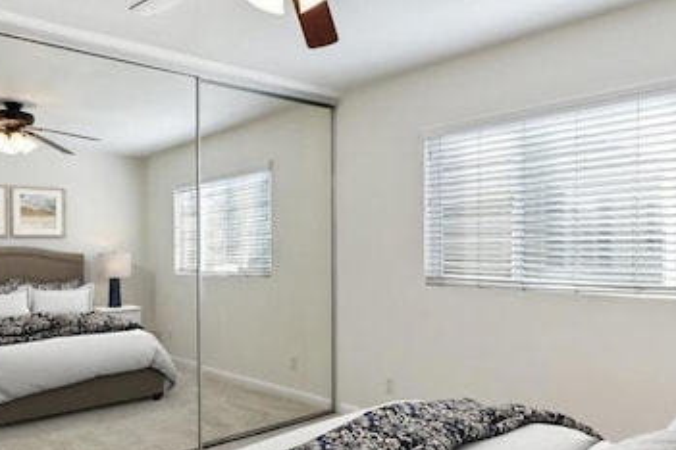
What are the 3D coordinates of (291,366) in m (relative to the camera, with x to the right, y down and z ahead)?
(-0.34, 1.02, 4.29)

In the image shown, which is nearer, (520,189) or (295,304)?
(520,189)

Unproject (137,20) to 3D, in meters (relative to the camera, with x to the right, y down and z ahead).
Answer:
(-1.04, -1.06, 3.14)

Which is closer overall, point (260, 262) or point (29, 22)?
point (29, 22)

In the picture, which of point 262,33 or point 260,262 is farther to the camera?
point 260,262

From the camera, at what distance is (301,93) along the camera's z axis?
4.39m

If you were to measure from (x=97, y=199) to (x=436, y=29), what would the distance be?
83.2 inches

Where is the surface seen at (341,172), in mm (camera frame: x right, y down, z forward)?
(22, -392, 4571)

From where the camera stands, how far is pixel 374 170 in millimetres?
4355

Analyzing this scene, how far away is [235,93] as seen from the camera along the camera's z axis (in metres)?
4.02

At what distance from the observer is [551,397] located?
3.31m

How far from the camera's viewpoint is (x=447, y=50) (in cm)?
371

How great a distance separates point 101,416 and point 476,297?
234 cm

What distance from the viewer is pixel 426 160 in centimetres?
404

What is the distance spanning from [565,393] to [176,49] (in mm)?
2940

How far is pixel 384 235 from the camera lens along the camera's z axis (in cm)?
428

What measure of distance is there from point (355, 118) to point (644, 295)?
7.60 ft

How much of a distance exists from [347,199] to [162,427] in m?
2.06

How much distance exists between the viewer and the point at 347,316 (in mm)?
4499

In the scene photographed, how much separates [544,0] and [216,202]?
219cm

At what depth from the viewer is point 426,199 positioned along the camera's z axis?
13.2 feet
